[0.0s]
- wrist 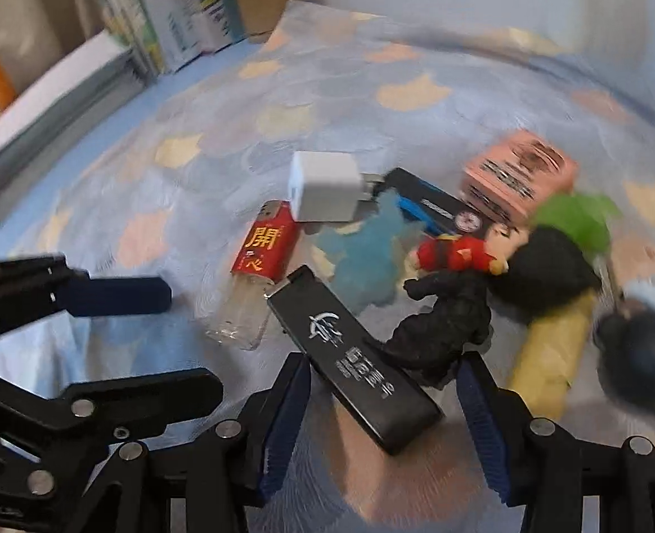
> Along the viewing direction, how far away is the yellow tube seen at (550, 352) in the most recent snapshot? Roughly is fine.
about 4 inches
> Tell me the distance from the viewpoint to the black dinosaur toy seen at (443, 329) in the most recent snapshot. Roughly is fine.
about 4 inches
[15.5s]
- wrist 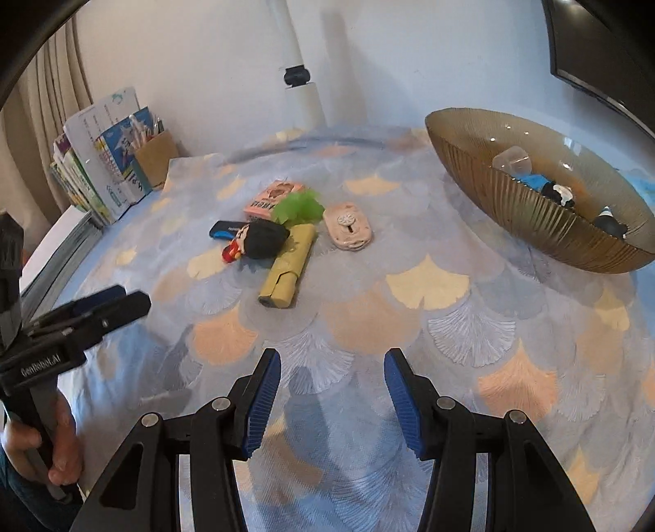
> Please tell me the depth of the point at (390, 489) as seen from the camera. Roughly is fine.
about 3 inches
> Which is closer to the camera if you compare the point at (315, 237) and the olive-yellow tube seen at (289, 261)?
the olive-yellow tube seen at (289, 261)
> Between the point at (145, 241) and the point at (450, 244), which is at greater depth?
the point at (145, 241)
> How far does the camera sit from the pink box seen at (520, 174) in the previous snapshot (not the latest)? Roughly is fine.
about 5 inches
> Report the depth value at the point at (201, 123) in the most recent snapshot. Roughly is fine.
about 16 inches
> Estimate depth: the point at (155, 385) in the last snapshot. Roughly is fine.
about 6 inches
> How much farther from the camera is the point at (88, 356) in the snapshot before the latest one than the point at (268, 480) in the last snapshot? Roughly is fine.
2 inches
